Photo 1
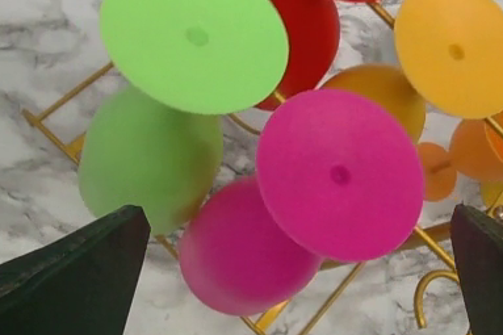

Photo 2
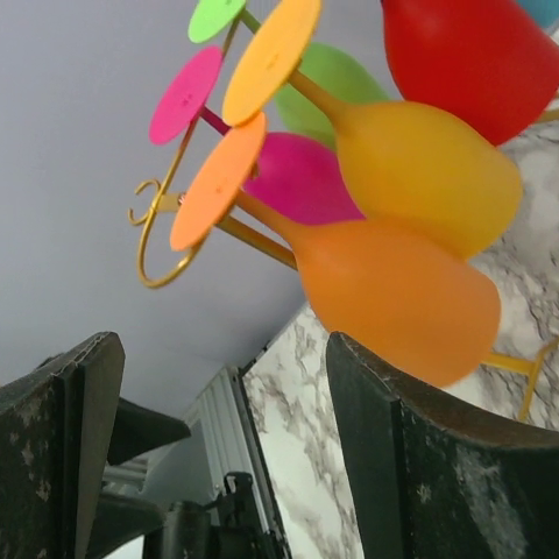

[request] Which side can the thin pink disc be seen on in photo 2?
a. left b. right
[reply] a
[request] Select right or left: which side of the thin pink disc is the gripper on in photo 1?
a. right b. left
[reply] b
